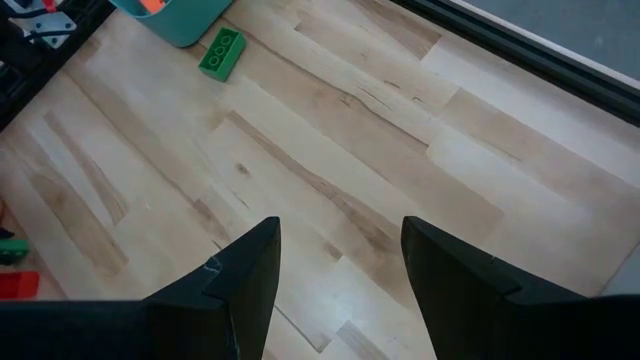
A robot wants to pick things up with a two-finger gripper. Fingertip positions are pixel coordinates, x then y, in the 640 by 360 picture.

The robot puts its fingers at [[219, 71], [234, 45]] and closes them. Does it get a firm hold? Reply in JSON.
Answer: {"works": false, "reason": "too_narrow"}

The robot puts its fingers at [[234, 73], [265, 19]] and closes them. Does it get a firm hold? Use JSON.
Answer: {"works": false, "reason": "slips"}

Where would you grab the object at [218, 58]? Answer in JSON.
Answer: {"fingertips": [[208, 84], [249, 35]]}

